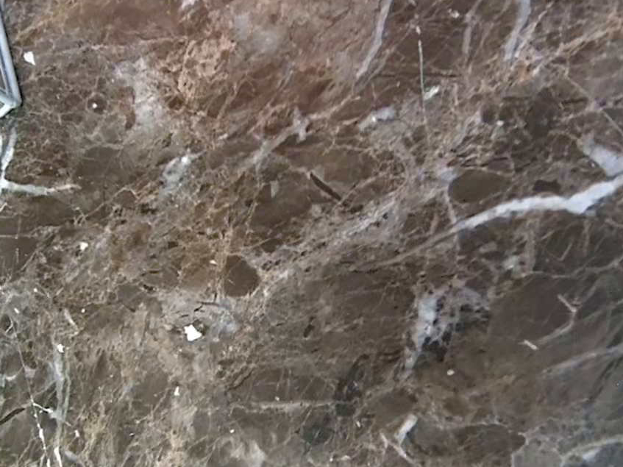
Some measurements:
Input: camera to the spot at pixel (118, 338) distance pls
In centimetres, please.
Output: 21.9 cm.
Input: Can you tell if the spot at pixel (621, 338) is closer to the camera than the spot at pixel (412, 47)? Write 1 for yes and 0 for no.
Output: 1
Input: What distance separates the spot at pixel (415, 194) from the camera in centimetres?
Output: 19.8 cm.
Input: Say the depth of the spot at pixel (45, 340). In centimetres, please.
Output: 22.9 cm.
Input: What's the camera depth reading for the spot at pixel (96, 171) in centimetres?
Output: 24.1 cm.
